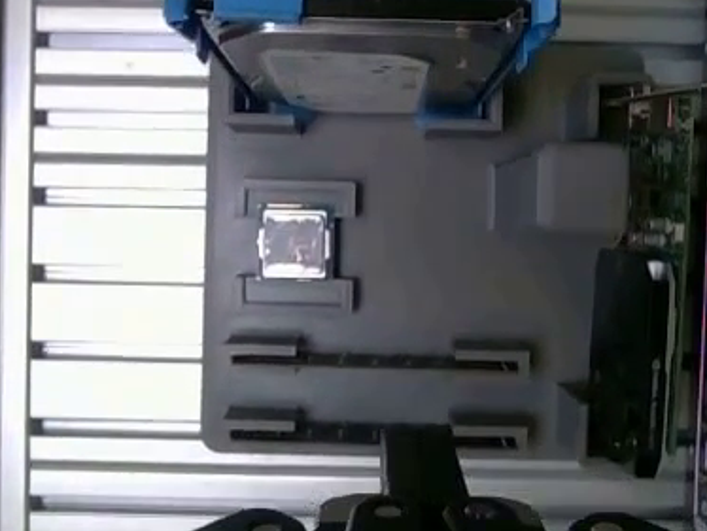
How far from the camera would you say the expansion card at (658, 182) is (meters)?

0.308 meters.

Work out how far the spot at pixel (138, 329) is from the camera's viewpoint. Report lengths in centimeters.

Approximately 38.3 centimeters.

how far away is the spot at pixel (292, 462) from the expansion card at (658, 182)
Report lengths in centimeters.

That's roughly 22.2 centimeters.

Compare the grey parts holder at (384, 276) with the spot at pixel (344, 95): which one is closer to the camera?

That would be the spot at pixel (344, 95).

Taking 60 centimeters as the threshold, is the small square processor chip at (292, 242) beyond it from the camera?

no

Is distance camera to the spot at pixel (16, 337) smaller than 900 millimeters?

yes

